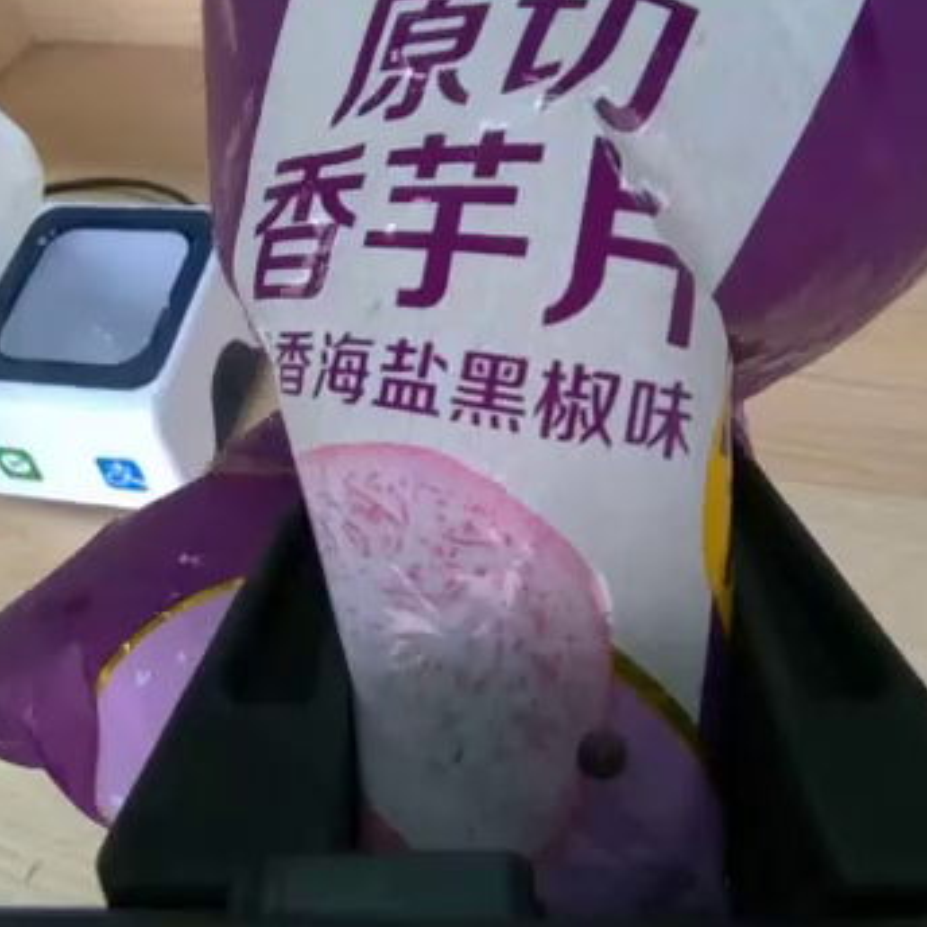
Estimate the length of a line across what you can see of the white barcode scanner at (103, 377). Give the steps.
Real size ≈ 13.1 cm
Edges: (38, 497), (196, 208)
Size in pixels = √((196 - 38)² + (497 - 208)²) = 329 px
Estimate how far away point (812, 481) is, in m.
0.332
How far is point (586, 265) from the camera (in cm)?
7.6
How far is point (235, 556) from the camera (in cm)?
11.5
